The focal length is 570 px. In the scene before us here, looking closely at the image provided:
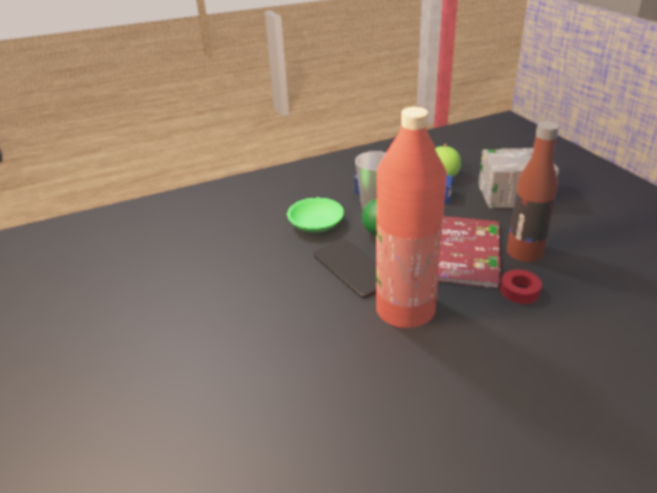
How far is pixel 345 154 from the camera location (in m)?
1.280

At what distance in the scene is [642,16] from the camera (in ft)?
5.908

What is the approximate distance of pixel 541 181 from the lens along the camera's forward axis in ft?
2.794

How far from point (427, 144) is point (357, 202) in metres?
0.430

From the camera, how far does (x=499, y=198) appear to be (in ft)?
3.482

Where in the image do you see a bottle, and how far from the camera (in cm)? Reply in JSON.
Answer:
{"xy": [409, 224], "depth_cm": 72.1}

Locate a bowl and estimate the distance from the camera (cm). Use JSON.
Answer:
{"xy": [315, 214], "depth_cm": 107.1}

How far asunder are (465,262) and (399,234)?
9.29 inches

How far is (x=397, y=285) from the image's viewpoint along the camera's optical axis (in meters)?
0.783

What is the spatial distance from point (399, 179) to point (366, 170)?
0.328 meters

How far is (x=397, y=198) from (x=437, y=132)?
2.344 ft

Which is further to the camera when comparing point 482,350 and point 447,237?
point 447,237

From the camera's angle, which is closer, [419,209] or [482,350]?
[419,209]

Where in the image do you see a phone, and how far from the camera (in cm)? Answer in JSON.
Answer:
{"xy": [350, 266], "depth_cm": 93.1}

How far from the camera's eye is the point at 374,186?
40.66 inches

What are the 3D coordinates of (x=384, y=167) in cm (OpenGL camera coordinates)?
(7.1, 10.0, -70.9)

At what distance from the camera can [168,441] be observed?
2.258 feet

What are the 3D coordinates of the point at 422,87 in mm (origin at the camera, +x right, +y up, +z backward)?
(472, 795, -2802)

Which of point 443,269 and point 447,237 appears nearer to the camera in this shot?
point 443,269

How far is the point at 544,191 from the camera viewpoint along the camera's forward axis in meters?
0.856
